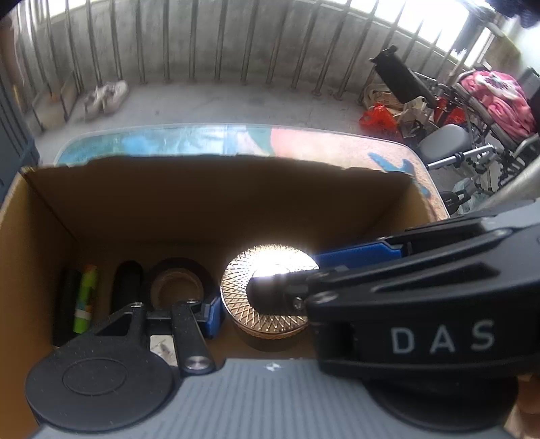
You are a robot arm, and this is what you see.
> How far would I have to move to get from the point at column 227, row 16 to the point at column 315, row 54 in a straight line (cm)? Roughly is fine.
51cm
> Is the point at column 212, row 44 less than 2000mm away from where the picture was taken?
Yep
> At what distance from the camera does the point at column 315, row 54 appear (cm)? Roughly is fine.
112cm
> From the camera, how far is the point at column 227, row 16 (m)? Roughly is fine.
0.90m
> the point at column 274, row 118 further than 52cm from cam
Yep
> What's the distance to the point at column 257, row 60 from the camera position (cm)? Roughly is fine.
115cm
